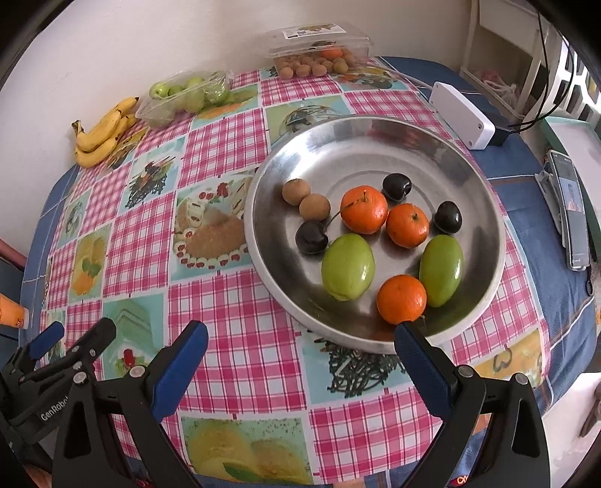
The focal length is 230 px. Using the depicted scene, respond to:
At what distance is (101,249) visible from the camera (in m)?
0.25

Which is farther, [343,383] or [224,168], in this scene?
[224,168]

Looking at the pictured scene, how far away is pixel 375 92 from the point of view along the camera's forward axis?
0.28m

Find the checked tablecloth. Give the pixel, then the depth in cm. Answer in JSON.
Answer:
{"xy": [240, 338], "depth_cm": 18.0}

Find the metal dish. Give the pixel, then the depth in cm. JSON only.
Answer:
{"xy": [376, 131], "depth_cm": 22.1}

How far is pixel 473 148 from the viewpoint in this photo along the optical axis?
216 mm

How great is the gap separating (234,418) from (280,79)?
0.51 m

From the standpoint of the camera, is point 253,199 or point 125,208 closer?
point 253,199

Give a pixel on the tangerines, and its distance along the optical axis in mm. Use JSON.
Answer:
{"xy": [402, 299], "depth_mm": 144}

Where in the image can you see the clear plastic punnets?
(323, 41)

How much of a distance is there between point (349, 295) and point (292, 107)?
0.28 m

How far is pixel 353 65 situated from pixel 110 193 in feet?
1.65

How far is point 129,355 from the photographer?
7.27 inches

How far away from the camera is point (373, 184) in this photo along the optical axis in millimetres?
218

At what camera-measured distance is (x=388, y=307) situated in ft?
0.49

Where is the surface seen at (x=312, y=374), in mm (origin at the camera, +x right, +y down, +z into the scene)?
(10, 91, 163)

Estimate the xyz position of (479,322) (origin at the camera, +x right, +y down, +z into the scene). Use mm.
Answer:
(160, 57, 153)

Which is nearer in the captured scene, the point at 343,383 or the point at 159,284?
the point at 343,383

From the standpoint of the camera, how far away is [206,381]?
0.17 metres

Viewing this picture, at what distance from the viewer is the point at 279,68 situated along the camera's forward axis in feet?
1.07

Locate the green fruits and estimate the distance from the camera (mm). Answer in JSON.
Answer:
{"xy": [348, 267], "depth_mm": 156}

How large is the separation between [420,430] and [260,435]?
5.12 inches
